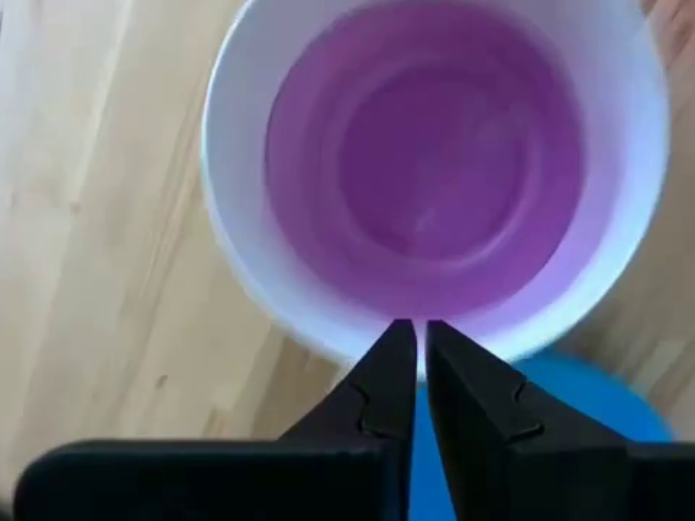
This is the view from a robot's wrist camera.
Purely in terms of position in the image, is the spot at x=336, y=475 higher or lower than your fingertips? The spot at x=336, y=475 is lower in the image.
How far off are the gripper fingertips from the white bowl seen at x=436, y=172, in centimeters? Around 12.5 cm to the white bowl seen at x=436, y=172.
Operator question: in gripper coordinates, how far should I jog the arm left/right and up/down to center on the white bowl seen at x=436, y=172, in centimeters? Aligning the claw with the white bowl seen at x=436, y=172 in gripper coordinates takes 1.8 cm to the right and 2.2 cm up.
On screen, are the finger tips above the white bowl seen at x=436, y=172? No.
